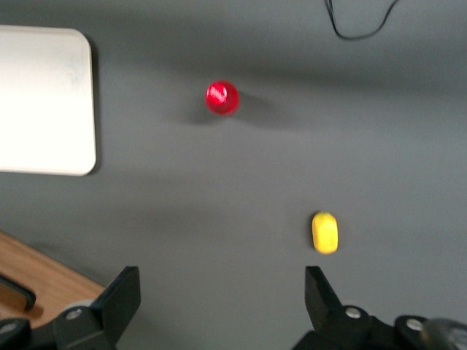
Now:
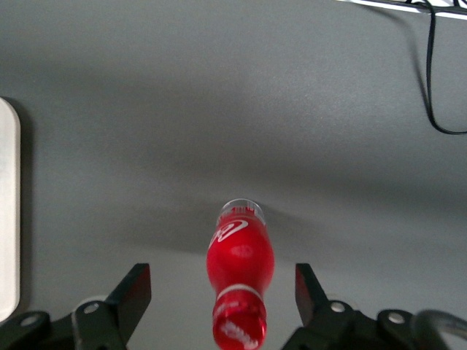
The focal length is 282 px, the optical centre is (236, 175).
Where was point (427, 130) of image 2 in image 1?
[335, 36]
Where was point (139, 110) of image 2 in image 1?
[160, 37]
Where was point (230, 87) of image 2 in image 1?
[214, 19]
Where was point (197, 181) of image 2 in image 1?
[198, 79]
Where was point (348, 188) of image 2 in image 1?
[289, 77]
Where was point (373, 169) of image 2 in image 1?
[303, 64]
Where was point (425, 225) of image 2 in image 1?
[338, 98]
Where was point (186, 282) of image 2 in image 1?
[196, 144]
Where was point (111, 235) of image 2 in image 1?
[149, 117]
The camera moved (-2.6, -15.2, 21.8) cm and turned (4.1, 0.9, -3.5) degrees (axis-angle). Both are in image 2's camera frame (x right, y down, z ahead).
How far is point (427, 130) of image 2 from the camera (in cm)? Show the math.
Same point in image 1: (335, 36)
Lens distortion: small
Corrected for the turn = (335, 36) rotated by (-4.1, -0.9, 3.5) degrees = (334, 67)
Shift in x = 334 - 427 = -93 px
Pixels from centre = 334 - 236 = 98 px
Depth = (focal length * move right - pixels from centre * move ahead) / shift = (282 * (-2.6) - 98 * 21.8) / (-93) = (-733.2 - 2136.4) / (-93) = -2869.6 / (-93) = 30.9 cm
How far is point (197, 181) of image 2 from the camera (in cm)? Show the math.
Same point in image 1: (198, 79)
Lens distortion: small
Corrected for the turn = (198, 79) rotated by (-4.1, -0.9, 3.5) degrees = (200, 99)
Shift in y = 99 - 181 = -82 px
Pixels from centre = 99 - 175 = -76 px
Depth = (focal length * move down - pixels from centre * move ahead) / shift = (282 * (-15.2) - (-76) * 21.8) / (-82) = (-4286.4 - (-1656.8)) / (-82) = -2629.6 / (-82) = 32.1 cm
